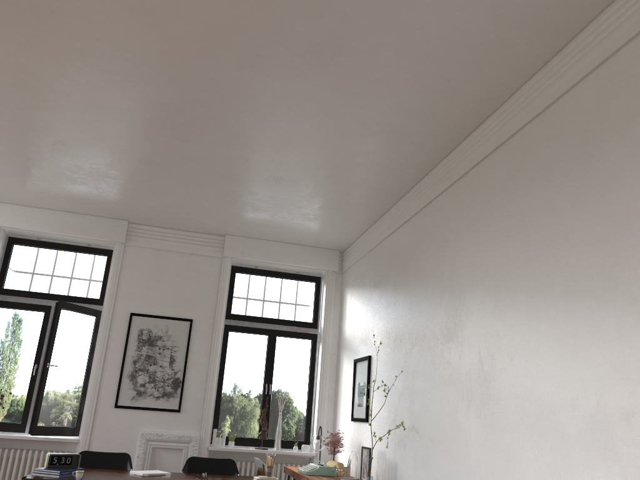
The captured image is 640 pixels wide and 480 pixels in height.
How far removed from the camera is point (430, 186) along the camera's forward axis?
5872mm

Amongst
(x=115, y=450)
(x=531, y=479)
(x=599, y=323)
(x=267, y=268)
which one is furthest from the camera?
(x=267, y=268)

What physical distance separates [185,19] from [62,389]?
5.60m

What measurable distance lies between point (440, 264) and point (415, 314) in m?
0.72

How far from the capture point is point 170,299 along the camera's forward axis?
26.9 ft

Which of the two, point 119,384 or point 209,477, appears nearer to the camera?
point 209,477

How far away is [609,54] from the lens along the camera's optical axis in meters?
3.43

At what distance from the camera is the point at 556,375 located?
3.54m

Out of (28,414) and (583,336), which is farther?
(28,414)

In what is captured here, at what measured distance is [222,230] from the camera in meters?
8.33

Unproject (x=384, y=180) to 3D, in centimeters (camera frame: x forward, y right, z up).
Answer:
(625, 73, 80)

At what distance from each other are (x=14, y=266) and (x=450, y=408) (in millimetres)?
6538

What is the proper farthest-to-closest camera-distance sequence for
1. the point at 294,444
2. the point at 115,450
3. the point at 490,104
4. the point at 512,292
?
1. the point at 294,444
2. the point at 115,450
3. the point at 490,104
4. the point at 512,292

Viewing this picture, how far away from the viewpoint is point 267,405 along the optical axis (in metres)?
8.19

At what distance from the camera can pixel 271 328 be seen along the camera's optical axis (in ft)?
28.6

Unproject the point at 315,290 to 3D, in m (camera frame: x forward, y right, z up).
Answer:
(9.05, -0.08, -0.63)

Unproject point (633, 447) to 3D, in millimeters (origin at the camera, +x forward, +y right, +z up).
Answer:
(2874, 1626, -1015)

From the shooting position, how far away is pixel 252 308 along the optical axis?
8.73m

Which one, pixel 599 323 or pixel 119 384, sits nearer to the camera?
pixel 599 323

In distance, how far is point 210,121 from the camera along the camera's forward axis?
5.24m

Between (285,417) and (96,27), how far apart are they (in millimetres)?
6129

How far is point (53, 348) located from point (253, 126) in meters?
4.39

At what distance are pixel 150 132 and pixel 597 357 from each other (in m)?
4.42
